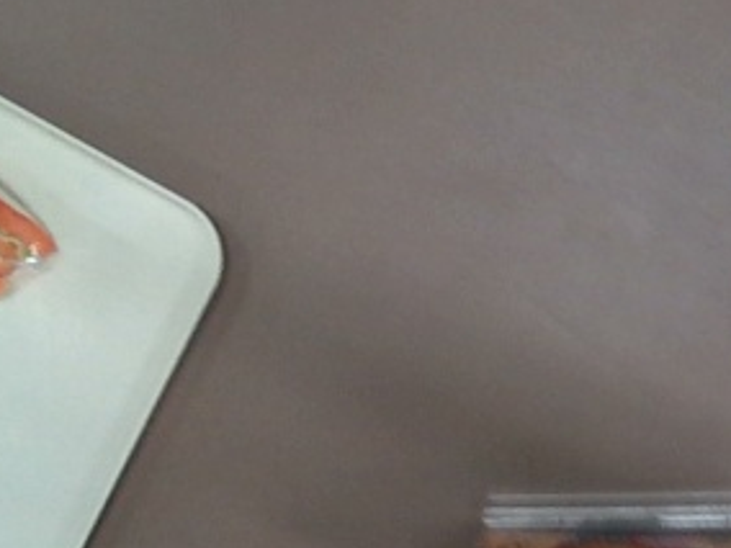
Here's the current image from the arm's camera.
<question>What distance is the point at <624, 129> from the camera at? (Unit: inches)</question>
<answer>20.3 in</answer>
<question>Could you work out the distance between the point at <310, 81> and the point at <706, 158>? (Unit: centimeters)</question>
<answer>21.5 cm</answer>
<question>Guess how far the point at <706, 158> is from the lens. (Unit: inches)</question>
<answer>19.9 in</answer>
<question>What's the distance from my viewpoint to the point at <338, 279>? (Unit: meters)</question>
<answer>0.550 m</answer>
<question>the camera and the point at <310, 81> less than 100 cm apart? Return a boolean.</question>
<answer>true</answer>
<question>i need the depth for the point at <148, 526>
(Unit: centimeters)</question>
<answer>57.4 cm</answer>
